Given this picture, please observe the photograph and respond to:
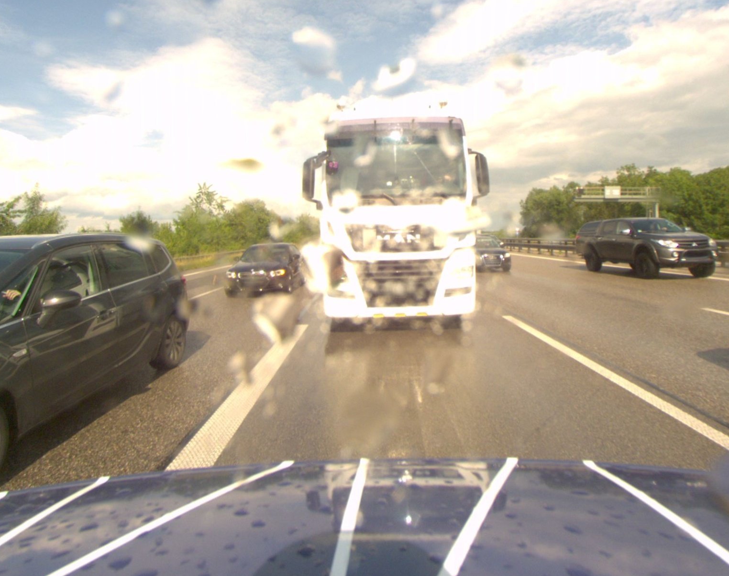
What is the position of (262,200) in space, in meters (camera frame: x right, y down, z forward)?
(-15.67, -13.54, 66.08)

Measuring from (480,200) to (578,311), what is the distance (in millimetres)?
3743

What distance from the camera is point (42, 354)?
10.5 ft

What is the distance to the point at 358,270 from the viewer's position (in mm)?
6560

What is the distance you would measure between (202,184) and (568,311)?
51875mm

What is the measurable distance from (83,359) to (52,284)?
2413 millimetres

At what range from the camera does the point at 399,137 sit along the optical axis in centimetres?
670

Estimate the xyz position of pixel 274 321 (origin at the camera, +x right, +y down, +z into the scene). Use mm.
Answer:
(-1801, 646, 8826)

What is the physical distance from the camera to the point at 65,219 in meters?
21.5

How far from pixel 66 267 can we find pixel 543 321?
282 inches

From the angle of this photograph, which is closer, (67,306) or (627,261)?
(67,306)

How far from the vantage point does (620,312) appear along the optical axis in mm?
8593

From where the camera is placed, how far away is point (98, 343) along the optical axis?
3859mm

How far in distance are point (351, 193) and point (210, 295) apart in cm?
743

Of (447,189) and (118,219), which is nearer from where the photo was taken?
(447,189)

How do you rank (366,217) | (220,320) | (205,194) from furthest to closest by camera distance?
1. (205,194)
2. (220,320)
3. (366,217)

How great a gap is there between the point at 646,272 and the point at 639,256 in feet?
10.1

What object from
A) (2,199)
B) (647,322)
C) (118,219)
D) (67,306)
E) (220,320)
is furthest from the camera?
(118,219)

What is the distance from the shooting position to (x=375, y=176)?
8447 millimetres

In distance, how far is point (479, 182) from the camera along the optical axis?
6.79m

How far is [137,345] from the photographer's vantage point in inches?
175

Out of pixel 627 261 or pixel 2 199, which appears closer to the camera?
pixel 627 261

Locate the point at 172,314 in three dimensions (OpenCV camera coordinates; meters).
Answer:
(-2.30, 0.30, 5.31)
